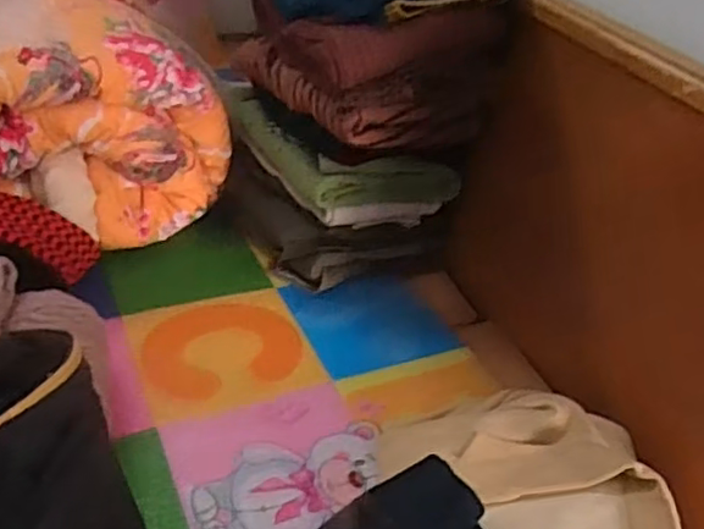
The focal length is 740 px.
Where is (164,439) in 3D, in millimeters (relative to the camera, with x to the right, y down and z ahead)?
(-193, 179, 755)

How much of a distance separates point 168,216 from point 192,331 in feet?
0.609

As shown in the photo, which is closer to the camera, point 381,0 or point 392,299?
point 381,0

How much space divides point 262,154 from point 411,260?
0.254 m

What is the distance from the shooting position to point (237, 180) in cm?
106.8

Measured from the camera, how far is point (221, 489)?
2.334ft

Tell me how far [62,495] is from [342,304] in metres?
0.506

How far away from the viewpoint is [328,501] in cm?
71.5

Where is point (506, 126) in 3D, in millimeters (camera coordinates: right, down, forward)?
(180, -161, 870)

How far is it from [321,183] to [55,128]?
34.6 centimetres

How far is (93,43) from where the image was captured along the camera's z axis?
0.920 meters

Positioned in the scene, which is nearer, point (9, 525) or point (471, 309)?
point (9, 525)

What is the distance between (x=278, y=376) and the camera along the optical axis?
847 millimetres

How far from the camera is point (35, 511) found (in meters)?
0.543

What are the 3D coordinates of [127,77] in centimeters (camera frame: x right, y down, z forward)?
(-28.3, -23.5, 92.3)

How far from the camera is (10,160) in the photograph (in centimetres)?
92.8

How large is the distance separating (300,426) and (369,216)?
310 mm

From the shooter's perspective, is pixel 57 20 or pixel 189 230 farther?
pixel 189 230

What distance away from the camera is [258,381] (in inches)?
33.00

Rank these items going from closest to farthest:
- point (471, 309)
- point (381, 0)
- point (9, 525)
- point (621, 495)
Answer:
1. point (9, 525)
2. point (621, 495)
3. point (381, 0)
4. point (471, 309)

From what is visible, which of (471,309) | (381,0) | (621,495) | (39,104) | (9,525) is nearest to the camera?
(9,525)

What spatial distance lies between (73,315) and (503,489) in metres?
0.459

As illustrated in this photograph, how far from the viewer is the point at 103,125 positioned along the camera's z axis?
3.071 feet
